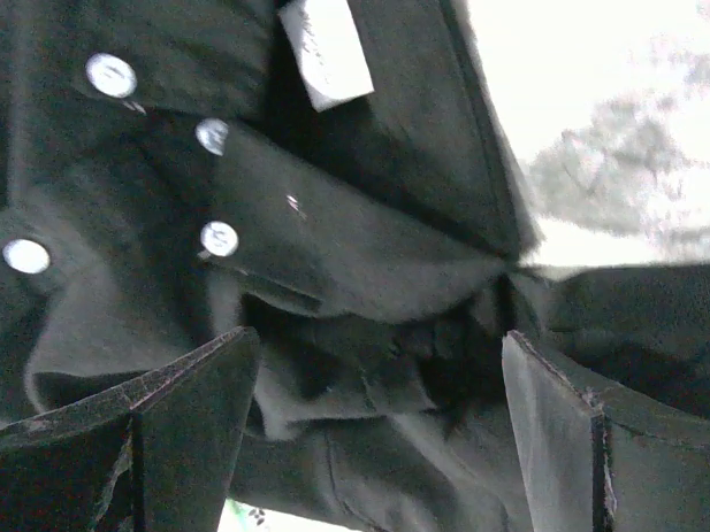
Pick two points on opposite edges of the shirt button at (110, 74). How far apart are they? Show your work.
Actual size ≈ 1.2 cm
Opposite edges: (101, 92), (120, 59)
Size in pixels = √((120 − 101)² + (92 − 59)²) = 38 px
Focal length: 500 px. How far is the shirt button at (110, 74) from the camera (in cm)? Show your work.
Distance = focal length × actual size / size in pixels = 500 × 1.2 / 38 = 15.8 cm
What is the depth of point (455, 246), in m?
0.154
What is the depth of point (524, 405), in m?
0.121
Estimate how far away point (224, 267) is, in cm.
17.7
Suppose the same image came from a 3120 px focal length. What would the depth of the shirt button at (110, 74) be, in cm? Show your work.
Distance = focal length × actual size / size in pixels = 3120 × 1.2 / 38 = 98.5 cm
